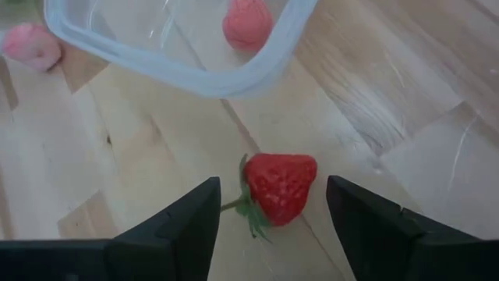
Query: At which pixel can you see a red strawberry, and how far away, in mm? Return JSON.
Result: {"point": [280, 183], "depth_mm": 101}
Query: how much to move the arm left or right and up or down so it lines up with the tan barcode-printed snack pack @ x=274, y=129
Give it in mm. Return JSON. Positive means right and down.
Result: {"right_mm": null, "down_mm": null}
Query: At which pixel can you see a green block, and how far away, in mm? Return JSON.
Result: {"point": null, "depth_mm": null}
